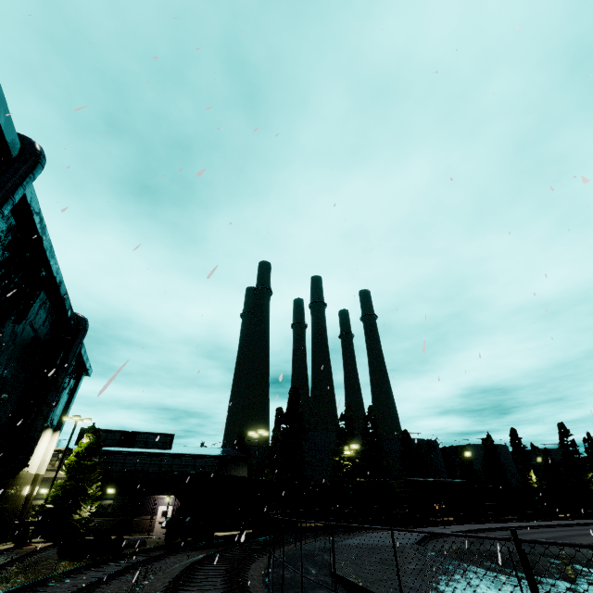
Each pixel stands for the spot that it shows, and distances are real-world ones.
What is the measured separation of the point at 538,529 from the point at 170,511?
1651 inches

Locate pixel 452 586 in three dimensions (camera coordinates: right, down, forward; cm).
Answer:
(523, 973, 993)

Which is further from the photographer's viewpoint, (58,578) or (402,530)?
(58,578)

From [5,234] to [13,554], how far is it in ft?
64.3

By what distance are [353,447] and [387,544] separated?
26476mm

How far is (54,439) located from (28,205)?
86.2ft

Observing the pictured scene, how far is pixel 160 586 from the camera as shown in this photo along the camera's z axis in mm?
10578

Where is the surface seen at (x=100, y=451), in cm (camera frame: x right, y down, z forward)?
(-2055, 1628, 3109)

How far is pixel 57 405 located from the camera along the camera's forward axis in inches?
1163

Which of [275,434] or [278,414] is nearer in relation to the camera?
[275,434]

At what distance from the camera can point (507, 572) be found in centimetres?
1334

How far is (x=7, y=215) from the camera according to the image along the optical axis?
50.1ft

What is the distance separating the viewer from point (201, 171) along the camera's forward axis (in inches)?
88.5

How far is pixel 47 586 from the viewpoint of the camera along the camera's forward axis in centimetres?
1059

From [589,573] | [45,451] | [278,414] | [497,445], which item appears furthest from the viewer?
[497,445]

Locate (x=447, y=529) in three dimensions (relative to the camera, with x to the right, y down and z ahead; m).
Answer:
(16.22, 24.95, 31.75)

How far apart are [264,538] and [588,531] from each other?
33.8 meters

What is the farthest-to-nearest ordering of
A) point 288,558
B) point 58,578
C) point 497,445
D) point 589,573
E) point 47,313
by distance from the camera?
point 497,445 → point 47,313 → point 288,558 → point 589,573 → point 58,578

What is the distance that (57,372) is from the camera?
76.8 ft

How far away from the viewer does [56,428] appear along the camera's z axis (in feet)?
99.3

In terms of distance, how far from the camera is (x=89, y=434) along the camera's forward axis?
30984mm

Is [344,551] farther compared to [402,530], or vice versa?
[344,551]

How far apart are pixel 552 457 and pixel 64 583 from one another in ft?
305
